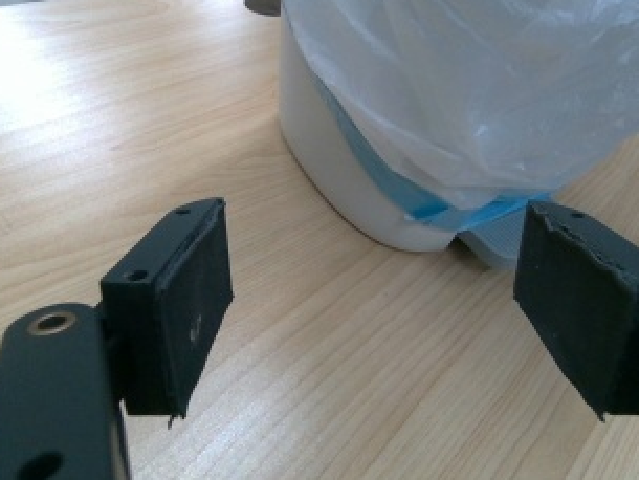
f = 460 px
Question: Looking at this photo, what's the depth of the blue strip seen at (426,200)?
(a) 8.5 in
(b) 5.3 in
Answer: (a) 8.5 in

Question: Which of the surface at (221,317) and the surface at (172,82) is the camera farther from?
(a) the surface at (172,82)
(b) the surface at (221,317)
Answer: (a) the surface at (172,82)

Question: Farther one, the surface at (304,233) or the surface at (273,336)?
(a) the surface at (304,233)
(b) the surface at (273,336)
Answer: (a) the surface at (304,233)

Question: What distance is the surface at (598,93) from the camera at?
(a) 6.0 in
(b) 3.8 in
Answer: (a) 6.0 in

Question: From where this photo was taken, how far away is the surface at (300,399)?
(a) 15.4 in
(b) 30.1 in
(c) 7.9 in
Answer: (c) 7.9 in

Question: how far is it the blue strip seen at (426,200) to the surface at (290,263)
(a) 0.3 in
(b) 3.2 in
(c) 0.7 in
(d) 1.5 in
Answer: (b) 3.2 in

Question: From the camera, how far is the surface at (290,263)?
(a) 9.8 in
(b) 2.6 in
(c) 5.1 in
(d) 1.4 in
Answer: (a) 9.8 in

